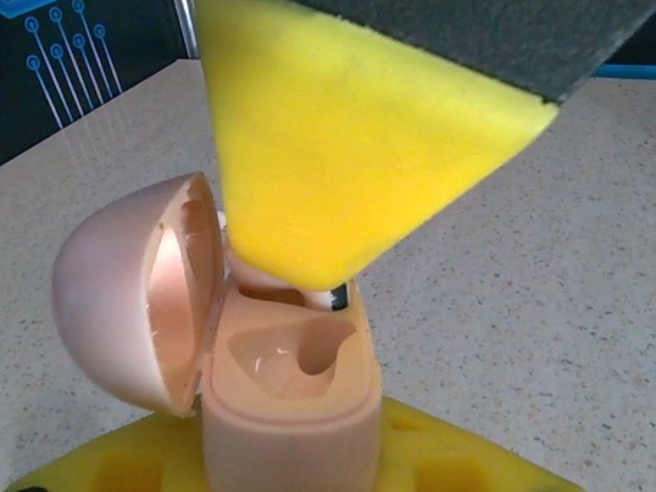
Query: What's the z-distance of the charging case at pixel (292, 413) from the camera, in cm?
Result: Close to 5.8 centimeters.
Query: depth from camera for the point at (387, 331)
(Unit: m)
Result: Estimated at 0.348 meters.
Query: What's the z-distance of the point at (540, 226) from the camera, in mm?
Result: Maybe 412 millimeters.
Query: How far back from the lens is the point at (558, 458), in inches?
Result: It's about 10.8 inches away.
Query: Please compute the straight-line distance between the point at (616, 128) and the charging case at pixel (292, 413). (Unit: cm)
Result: Approximately 53.2 centimeters.
